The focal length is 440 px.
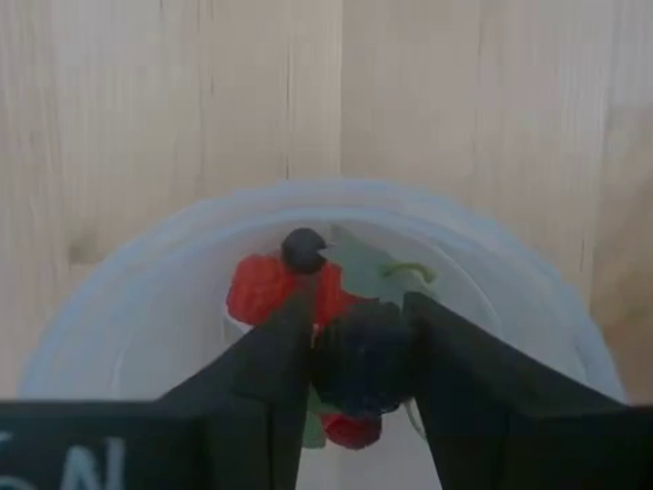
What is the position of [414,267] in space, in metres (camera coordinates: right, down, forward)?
(0.031, 0.008, 0.157)

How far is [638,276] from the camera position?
162 millimetres

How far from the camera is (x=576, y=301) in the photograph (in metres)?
0.162

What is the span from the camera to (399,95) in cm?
14.8

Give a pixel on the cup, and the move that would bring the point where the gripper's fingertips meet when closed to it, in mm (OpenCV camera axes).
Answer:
(132, 320), offset (-77, 8, 45)

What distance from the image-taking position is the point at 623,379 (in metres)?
0.167

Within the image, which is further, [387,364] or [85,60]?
[85,60]

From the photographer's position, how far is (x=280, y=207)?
0.493ft

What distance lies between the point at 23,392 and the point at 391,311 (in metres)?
0.140

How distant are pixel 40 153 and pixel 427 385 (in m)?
0.140

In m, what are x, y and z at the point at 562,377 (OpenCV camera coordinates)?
(0.035, 0.020, 0.066)

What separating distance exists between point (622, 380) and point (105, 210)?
197 millimetres

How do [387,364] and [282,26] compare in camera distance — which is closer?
[387,364]

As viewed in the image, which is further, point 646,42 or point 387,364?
point 646,42

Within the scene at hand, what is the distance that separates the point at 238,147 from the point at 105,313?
74 millimetres

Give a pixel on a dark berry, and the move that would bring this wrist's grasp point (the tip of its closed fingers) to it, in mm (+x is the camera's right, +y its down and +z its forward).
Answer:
[362,364], offset (-2, 5, -21)

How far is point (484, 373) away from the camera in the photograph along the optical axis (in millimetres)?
68

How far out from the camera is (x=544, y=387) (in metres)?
0.063

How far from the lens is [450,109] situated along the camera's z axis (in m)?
0.149
